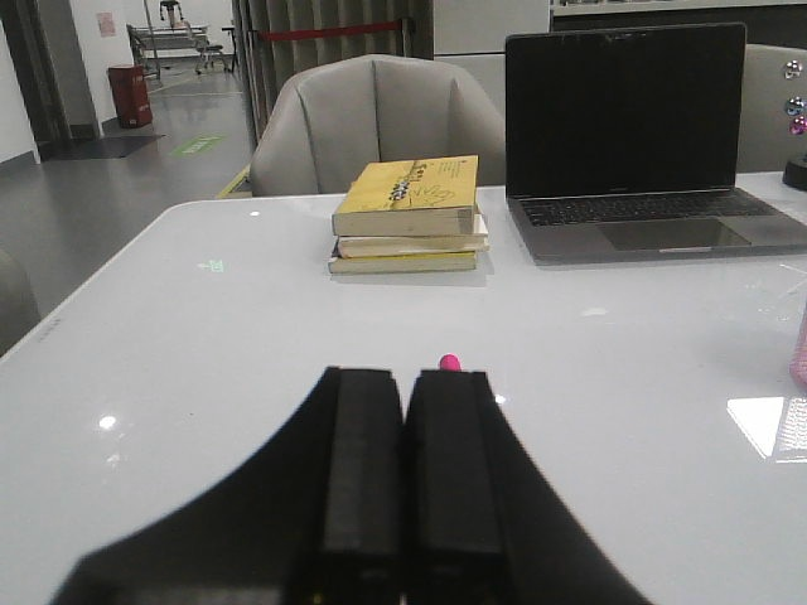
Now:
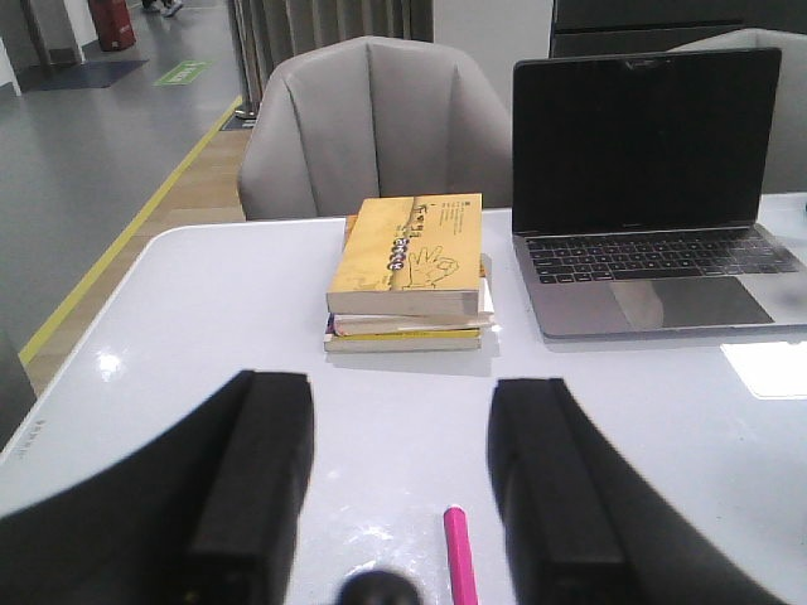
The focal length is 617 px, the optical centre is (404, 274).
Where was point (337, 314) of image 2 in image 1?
[342, 237]
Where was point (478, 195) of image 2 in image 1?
[474, 157]
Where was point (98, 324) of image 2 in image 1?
[117, 260]
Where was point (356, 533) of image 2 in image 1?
hidden
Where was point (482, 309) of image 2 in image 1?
[477, 231]
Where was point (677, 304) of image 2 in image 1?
[660, 235]
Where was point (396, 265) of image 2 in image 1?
[397, 197]
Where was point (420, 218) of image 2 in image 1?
[420, 171]
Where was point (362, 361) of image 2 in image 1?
[364, 279]
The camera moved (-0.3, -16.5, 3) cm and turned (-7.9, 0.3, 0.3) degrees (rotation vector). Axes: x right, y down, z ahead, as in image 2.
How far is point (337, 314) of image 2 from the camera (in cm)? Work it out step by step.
Match in image 1: (342, 237)
Lens distortion: small
Without the rotation = (342, 237) rotated by (7.9, -0.3, -0.3) degrees = (337, 151)
Disparity in y = 151 - 314 = -163 px
Pixels from centre = 151 - 274 = -123 px
Depth = (focal length · move down - pixels from centre · move ahead) / disparity = (617 · (-16.5) - (-123) · 3) / (-163) = (-10180.5 - (-369)) / (-163) = -9811.5 / (-163) = 60.2 cm
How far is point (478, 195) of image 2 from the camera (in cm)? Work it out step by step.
Match in image 1: (474, 157)
Lens distortion: small
Without the rotation = (474, 157) rotated by (7.9, -0.3, -0.3) degrees = (472, 66)
Disparity in y = 66 - 195 = -129 px
Pixels from centre = 66 - 274 = -208 px
Depth = (focal length · move down - pixels from centre · move ahead) / disparity = (617 · (-16.5) - (-208) · 3) / (-129) = (-10180.5 - (-624)) / (-129) = -9556.5 / (-129) = 74.1 cm
